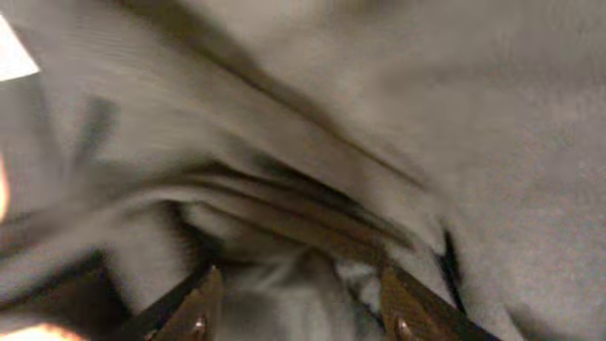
How much approach distance remains between the fingertips and the white label? Use millimetres. Number only. 60
How far must the arm move sideways so the gripper is aligned with the white label? Use millimetres. Number only. Positive means left. 117
